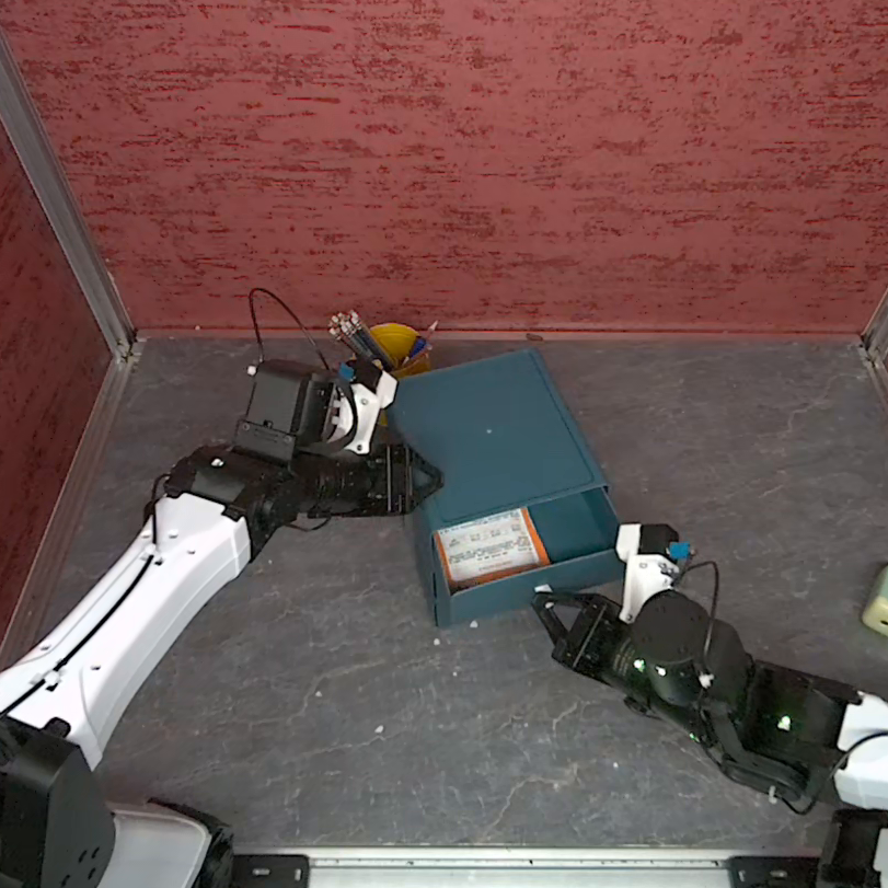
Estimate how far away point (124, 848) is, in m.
0.53
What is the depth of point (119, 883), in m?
0.54
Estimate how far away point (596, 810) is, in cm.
81.0
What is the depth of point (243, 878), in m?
0.76
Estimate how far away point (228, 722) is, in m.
0.86
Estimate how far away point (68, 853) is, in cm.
42.2
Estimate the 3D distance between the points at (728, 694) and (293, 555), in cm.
59.7
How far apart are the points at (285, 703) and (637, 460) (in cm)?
55.2
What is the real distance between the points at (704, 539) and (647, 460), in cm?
13.8
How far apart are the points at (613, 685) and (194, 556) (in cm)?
35.2
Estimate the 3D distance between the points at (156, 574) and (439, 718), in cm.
46.1
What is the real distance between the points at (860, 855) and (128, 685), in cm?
59.4
